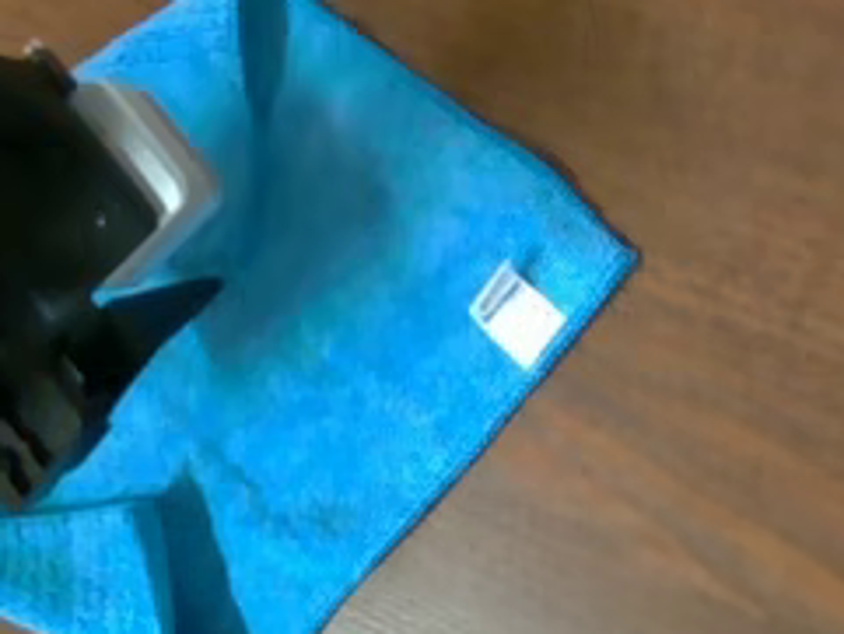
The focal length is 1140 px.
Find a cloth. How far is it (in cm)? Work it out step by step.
Pixel: (306, 418)
Endpoints: (26, 625), (420, 81)
Span in pixels = √((420 − 26)² + (625 − 81)²) = 672 px
True span ≈ 24.8 cm
Distance from the camera = focal length × true span / span in pixels = 1140 × 24.8 / 672 = 42.1 cm
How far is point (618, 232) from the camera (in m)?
0.367
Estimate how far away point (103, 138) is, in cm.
28.3
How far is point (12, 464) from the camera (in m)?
0.340
